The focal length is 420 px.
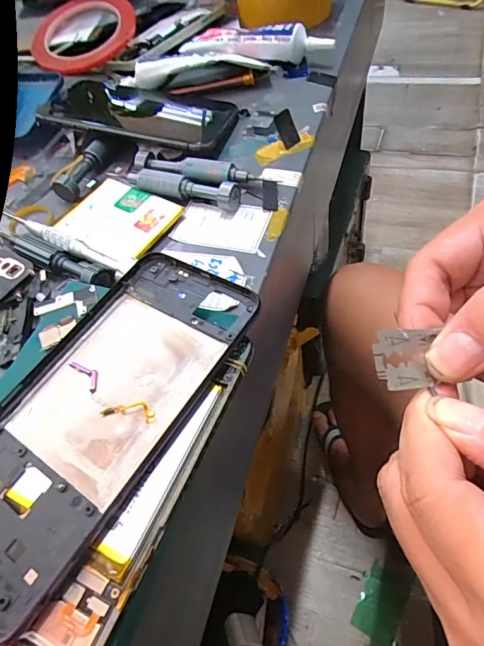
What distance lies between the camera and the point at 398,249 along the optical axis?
117.8 centimetres

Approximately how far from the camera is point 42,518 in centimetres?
15.3

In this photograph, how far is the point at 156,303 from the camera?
0.673ft

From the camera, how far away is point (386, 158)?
1.42 metres

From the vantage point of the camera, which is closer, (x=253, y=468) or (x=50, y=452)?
(x=50, y=452)

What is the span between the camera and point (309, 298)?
0.74 meters

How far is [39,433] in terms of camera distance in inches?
6.84

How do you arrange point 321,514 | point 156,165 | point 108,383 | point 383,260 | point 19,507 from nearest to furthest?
point 19,507 < point 108,383 < point 156,165 < point 321,514 < point 383,260

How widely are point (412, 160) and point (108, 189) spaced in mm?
1370

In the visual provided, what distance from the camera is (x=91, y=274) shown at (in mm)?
237

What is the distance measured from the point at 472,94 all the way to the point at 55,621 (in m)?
1.94

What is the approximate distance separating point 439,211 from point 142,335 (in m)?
1.26

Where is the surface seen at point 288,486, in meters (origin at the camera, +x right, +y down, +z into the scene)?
(0.096, 0.336, 0.860)

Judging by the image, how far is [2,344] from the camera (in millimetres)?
236

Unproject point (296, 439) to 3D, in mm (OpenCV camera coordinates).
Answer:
(117, 250, 894)

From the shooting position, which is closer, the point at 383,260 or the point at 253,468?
the point at 253,468

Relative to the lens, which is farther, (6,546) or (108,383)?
(108,383)

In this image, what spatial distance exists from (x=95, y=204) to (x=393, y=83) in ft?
6.11

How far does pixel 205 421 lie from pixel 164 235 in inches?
5.64

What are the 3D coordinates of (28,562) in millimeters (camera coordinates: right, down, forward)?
(-74, 83, 145)

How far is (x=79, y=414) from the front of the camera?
176 millimetres

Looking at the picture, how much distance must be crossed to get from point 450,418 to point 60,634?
0.479 feet

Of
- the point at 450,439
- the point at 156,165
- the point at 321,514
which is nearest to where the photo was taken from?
the point at 450,439
